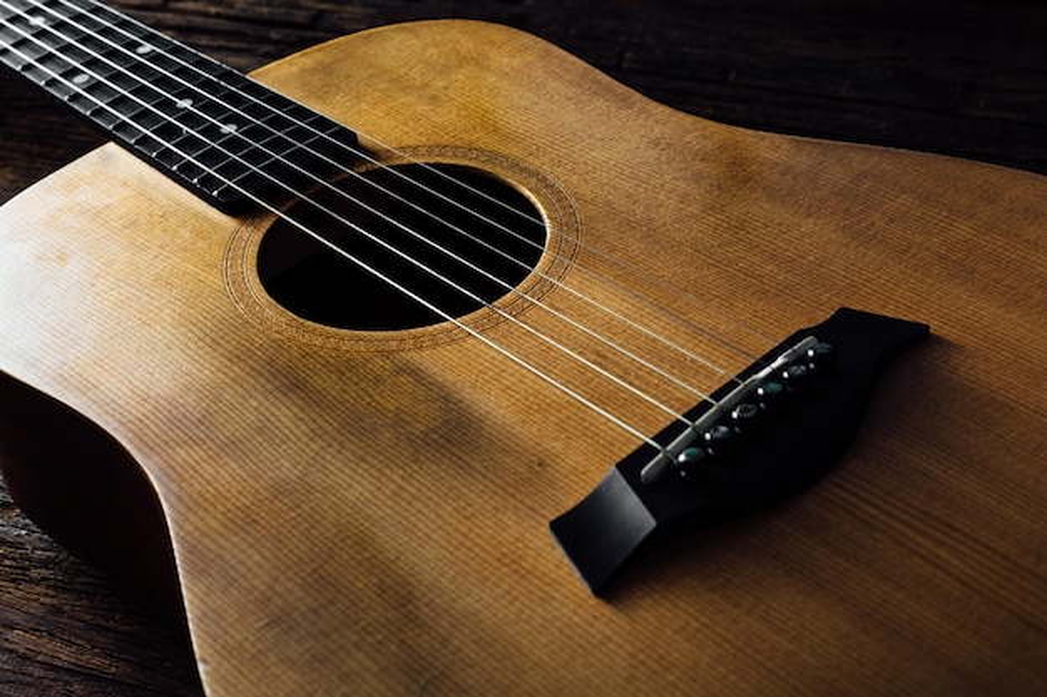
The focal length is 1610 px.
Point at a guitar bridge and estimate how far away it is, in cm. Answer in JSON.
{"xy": [740, 445], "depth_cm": 44.9}
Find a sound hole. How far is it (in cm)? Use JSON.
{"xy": [402, 248], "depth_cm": 59.2}
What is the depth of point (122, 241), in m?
0.55
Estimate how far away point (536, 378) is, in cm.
47.9
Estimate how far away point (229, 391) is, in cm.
48.8
